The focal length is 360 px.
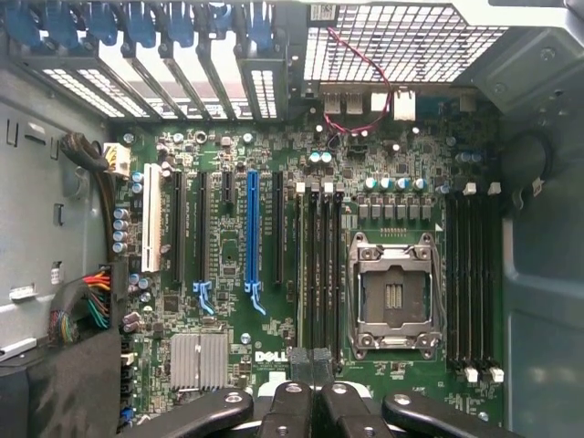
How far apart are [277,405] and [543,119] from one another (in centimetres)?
26.8

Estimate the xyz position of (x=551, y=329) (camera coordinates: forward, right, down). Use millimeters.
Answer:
(244, 179, 73)

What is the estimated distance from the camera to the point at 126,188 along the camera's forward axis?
30.0 centimetres

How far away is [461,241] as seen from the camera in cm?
29.7

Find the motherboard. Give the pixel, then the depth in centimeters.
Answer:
(232, 265), 29.8 centimeters

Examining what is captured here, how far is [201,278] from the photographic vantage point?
0.291 m

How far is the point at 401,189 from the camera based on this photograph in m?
0.296

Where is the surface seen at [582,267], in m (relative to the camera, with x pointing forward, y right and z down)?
(0.222, 0.182, 0.028)

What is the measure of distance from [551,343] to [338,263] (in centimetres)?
15.7

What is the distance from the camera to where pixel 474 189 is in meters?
0.283

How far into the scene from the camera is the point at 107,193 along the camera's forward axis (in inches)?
11.51

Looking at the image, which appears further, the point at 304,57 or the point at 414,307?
the point at 414,307

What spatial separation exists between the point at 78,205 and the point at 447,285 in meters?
0.295

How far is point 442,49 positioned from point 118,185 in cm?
26.4

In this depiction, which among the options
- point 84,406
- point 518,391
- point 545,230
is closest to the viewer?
point 84,406

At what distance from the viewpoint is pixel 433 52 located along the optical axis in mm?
224

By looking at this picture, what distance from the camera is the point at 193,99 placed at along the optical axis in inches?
10.04

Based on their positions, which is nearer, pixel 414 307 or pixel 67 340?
pixel 67 340
